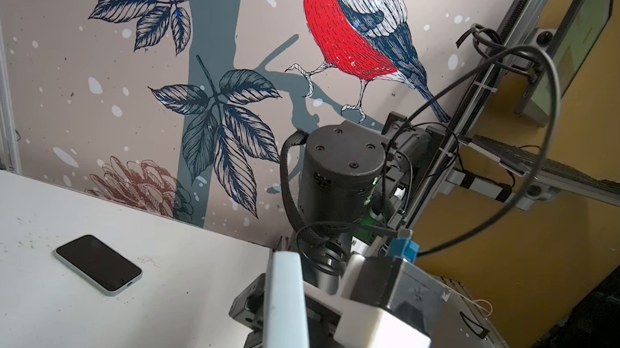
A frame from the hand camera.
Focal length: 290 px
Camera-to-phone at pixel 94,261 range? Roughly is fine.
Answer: 530 mm
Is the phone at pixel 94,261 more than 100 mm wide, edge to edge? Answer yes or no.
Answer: no
